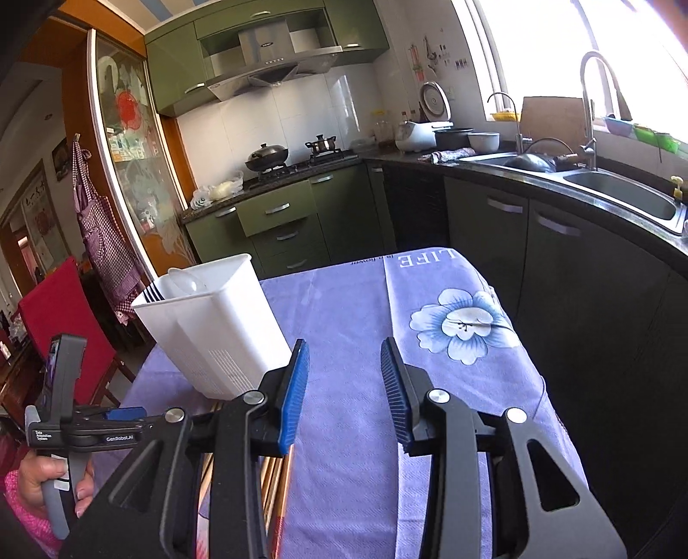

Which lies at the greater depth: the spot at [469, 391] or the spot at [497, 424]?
That's the spot at [469, 391].
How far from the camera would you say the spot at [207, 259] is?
It's roughly 65.0 inches from the lens.
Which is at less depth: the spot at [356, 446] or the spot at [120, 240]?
Closer: the spot at [356, 446]
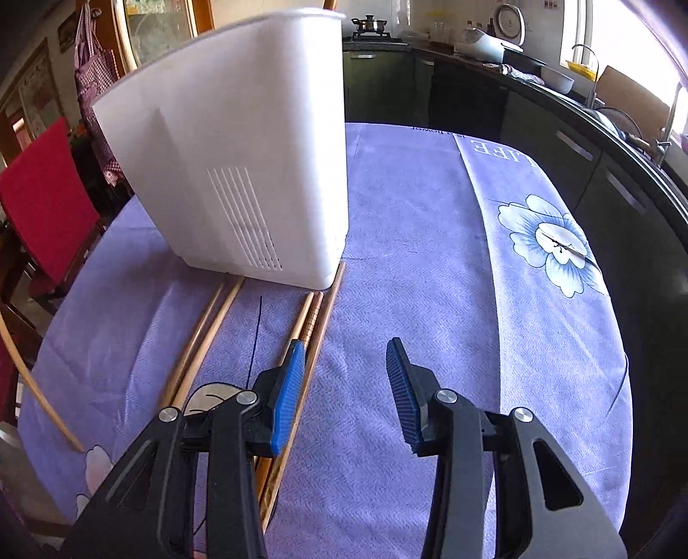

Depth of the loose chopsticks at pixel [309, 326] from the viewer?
6.2 inches from the camera.
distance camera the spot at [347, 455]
Somewhere near 4.6 inches.
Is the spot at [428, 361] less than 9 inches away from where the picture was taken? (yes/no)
yes
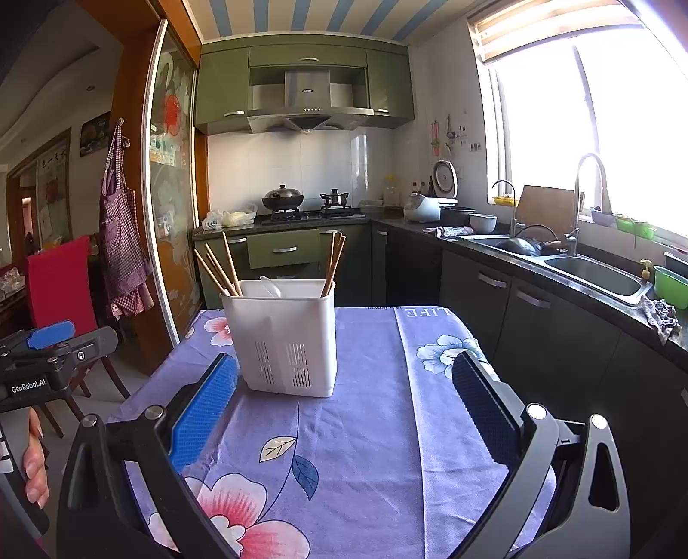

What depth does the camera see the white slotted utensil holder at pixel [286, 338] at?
It's about 12.4 inches away.
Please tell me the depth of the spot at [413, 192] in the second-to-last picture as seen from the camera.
The spot at [413, 192] in the second-to-last picture sits about 9.3 inches away.
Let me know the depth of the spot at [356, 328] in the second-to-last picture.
6.3 inches, roughly.
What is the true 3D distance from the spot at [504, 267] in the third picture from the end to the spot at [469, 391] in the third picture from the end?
Straight line: 23.9 inches.
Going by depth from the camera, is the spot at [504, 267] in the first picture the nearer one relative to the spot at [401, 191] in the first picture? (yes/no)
yes
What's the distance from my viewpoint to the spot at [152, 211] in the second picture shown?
Roughly 5.5 inches from the viewpoint.
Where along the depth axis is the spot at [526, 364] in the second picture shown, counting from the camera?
Somewhere near 5.3 inches.
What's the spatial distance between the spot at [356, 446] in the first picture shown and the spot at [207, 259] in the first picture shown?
My estimate is 68.9 inches.
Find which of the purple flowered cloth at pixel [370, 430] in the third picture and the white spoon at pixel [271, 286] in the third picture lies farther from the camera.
The white spoon is deeper.
